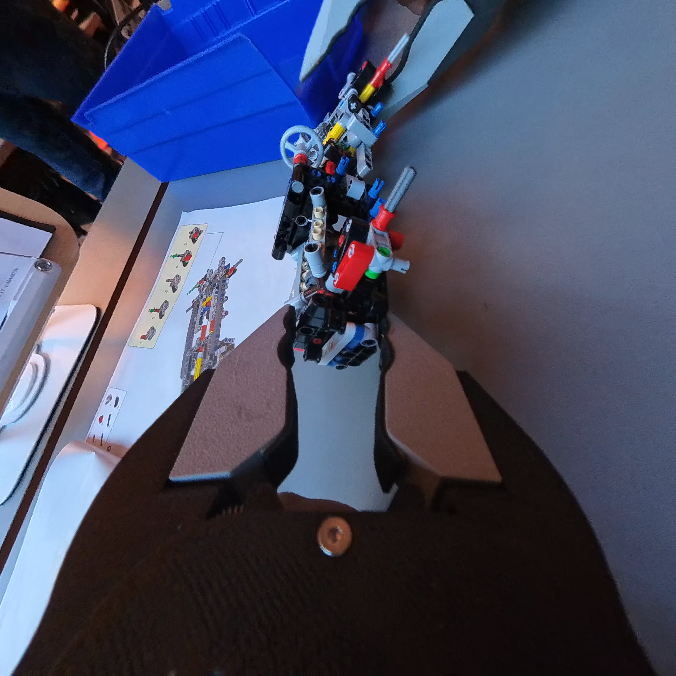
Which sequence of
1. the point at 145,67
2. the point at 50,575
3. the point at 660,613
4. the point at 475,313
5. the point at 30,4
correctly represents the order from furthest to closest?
the point at 30,4, the point at 145,67, the point at 50,575, the point at 475,313, the point at 660,613

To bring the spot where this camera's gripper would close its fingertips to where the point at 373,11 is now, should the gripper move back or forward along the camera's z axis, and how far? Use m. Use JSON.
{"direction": "forward", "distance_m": 0.185}

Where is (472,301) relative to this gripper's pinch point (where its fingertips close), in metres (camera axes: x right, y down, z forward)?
(0.079, -0.006, 0.013)

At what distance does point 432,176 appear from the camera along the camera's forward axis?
211 millimetres

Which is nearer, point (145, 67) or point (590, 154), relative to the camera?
point (590, 154)

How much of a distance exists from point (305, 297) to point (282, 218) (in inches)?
1.88

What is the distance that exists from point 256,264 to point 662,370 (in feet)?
0.855

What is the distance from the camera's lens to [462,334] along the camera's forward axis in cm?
16.1

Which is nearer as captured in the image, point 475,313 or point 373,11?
point 475,313

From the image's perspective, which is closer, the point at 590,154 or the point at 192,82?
the point at 590,154

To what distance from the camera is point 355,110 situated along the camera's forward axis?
0.605ft

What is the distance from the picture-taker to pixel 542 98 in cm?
19.6

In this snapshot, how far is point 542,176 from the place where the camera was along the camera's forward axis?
176 mm

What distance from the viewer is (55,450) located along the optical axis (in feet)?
0.917

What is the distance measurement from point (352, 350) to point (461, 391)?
54mm

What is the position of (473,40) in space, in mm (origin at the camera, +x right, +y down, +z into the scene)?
(92, -200, 191)

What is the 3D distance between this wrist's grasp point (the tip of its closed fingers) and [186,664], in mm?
130

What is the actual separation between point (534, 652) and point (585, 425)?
0.393 feet

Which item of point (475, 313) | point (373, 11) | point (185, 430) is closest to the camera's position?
point (185, 430)

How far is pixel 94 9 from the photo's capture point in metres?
2.525

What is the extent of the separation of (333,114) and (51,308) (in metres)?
0.314

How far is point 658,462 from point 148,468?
0.581 feet

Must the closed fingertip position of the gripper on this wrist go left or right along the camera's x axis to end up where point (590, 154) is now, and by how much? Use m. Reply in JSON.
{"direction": "right", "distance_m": 0.150}

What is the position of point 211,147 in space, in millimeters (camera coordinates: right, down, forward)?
(-139, -209, 311)

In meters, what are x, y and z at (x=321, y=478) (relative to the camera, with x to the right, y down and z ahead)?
(-0.009, 0.081, 0.164)

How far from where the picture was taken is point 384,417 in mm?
77

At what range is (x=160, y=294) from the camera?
0.972 ft
